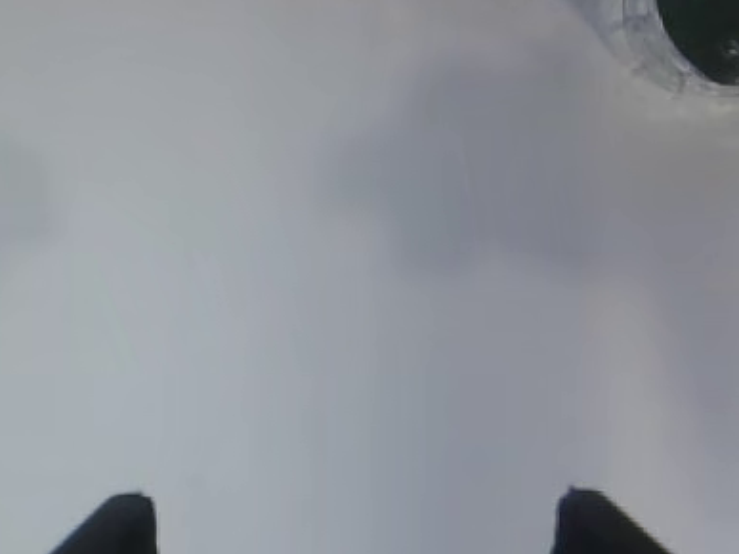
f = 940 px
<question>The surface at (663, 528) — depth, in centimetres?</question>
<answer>29.4 centimetres</answer>
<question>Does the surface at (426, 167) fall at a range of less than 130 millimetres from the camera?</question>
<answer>no</answer>
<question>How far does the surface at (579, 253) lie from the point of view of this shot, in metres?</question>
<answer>0.298 metres</answer>
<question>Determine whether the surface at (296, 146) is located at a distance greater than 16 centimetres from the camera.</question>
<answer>yes</answer>
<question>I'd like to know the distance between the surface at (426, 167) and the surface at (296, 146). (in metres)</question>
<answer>0.041 metres</answer>
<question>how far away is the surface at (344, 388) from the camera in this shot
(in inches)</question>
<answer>11.2 inches</answer>
